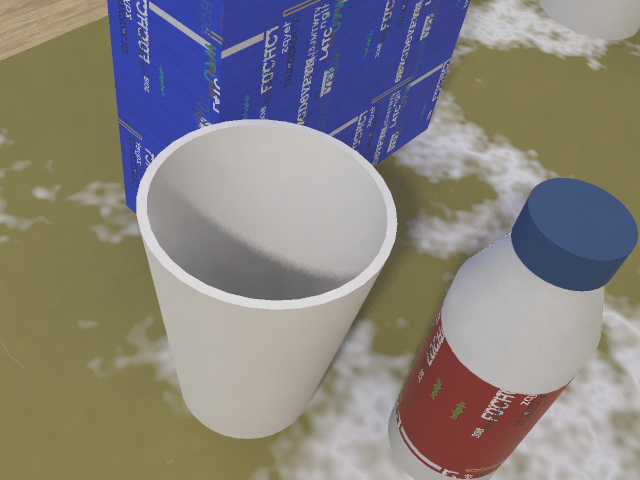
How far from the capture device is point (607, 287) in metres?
0.35

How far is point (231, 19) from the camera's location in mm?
220

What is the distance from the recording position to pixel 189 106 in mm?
256

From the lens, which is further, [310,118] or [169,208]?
[310,118]

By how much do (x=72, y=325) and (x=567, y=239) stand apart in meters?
0.21

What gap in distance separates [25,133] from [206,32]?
18.1 cm

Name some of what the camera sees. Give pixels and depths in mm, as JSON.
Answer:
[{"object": "cup", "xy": [265, 245], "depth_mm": 271}]

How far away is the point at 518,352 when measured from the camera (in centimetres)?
19.7

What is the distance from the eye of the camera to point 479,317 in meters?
0.20

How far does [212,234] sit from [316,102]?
7.7 centimetres

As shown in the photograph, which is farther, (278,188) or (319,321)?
(278,188)

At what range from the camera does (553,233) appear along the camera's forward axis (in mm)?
178

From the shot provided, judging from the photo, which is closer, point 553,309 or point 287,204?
point 553,309

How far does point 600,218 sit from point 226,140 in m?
0.12

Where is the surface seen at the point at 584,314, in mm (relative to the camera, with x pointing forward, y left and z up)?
(192, -74, -21)

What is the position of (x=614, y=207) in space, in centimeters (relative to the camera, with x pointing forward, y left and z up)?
(18.8, -8.0, 0.9)

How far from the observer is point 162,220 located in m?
0.23

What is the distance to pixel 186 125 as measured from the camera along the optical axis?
26.4 centimetres
